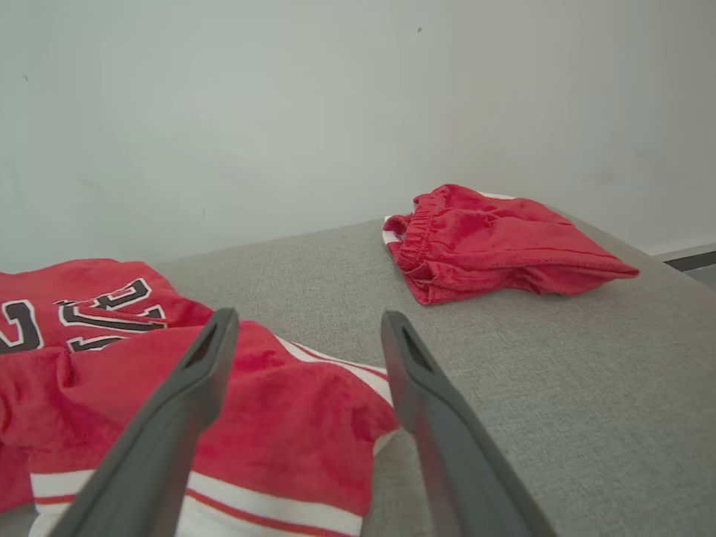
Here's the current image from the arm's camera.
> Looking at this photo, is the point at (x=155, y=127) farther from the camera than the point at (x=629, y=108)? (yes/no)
no
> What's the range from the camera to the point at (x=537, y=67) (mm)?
563 mm
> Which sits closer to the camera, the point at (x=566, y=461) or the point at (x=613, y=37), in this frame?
the point at (x=566, y=461)
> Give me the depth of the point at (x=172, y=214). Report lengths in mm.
558 mm
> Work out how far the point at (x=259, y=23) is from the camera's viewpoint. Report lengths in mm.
466 mm
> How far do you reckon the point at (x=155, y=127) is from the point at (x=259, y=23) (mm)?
204 mm
